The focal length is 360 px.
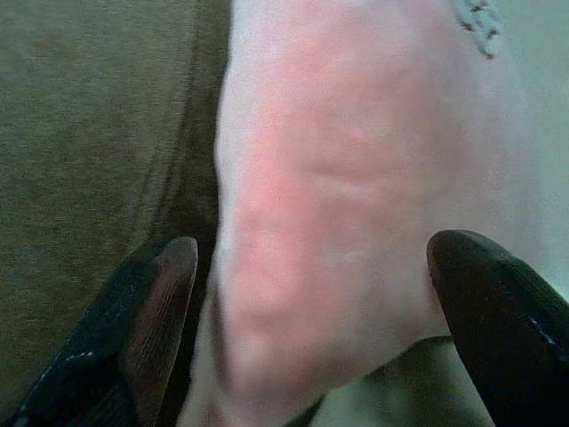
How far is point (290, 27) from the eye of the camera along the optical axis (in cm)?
11.1

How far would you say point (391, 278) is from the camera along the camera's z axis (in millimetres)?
105

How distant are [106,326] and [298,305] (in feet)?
0.155

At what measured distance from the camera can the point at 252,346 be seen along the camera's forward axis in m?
0.093

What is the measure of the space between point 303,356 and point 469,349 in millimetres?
40

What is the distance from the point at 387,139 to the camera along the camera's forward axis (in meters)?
0.108

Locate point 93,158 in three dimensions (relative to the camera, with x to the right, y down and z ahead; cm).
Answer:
(-8.0, -2.3, 15.0)

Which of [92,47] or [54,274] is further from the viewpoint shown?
[92,47]

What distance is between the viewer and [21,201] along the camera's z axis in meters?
0.140

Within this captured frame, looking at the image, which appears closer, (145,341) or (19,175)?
(145,341)

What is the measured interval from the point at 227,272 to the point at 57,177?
0.093m

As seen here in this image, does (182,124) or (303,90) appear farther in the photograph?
(182,124)

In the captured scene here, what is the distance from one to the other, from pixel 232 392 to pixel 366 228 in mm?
57

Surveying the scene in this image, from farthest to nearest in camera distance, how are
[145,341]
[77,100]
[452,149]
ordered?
[77,100], [452,149], [145,341]

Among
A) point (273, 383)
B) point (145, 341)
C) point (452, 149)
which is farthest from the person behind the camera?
point (452, 149)

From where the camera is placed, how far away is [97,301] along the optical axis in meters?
0.068

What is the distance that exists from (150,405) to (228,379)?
26mm

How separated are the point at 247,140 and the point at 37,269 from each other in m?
0.096

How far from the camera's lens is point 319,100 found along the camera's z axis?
104 mm

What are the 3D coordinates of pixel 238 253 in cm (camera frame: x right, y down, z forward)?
(-1.3, 1.1, 9.9)

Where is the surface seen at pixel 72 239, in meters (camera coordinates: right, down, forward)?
(-0.083, 0.010, 0.140)

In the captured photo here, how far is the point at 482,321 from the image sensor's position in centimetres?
8.0

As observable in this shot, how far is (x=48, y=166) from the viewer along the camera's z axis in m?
0.145
